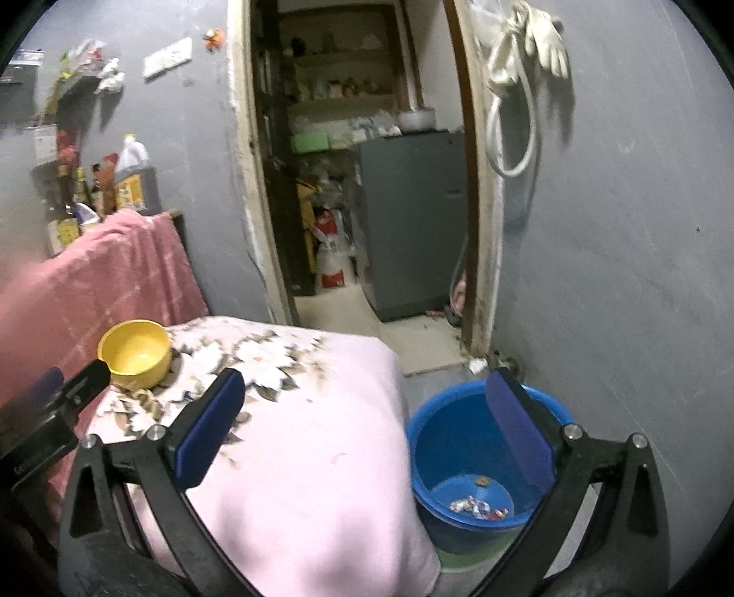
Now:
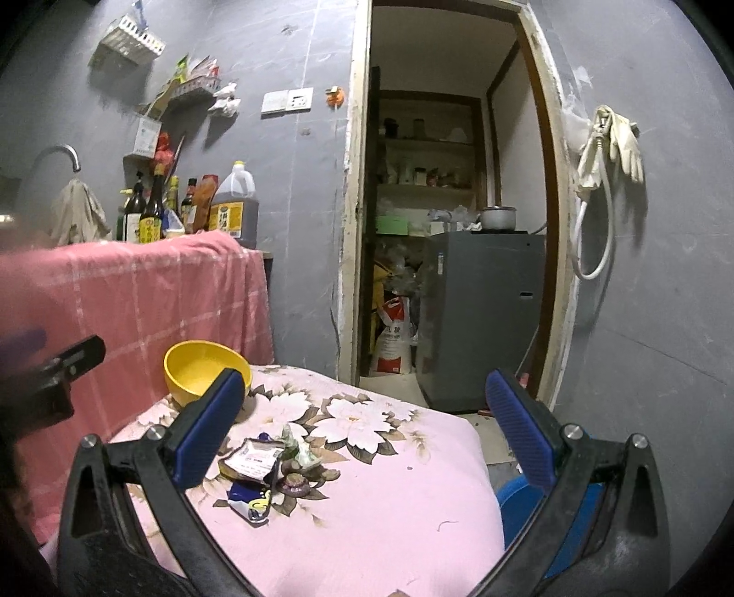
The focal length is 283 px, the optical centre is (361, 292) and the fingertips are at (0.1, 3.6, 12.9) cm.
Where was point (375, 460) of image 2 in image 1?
[279, 397]
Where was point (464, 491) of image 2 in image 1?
[362, 419]
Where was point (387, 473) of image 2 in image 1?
[288, 408]
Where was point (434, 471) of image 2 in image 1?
[332, 401]
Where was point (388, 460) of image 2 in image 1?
[290, 395]
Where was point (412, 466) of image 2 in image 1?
[311, 399]
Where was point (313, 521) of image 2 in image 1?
[229, 465]
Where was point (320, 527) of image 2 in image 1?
[234, 469]
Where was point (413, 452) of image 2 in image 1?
[313, 384]
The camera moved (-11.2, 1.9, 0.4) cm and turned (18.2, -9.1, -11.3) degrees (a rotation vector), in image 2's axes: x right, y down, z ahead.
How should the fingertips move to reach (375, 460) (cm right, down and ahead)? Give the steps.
In image 1: (279, 397)
Lens distortion: too large to triangulate
Depth by eye ~ 30.3 cm
Right of the camera ~ 1.7 cm
Down from the camera ~ 20.8 cm
From the fingertips = (right, down, depth) - fingertips = (1.7, 20.8, 30.3) - (0.1, 3.6, 12.9) = (1.6, 17.2, 17.4) cm
Between the fingers? no
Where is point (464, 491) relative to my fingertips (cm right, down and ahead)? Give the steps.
In image 1: (362, 419)
Lens distortion: too large to triangulate
Depth by eye ~ 24.8 cm
Right of the camera ~ 11.8 cm
Down from the camera ~ 22.8 cm
From the fingertips = (right, down, depth) - fingertips = (11.8, 22.8, 24.8) - (0.1, 3.6, 12.9) = (11.7, 19.2, 11.9) cm
Between the fingers? no
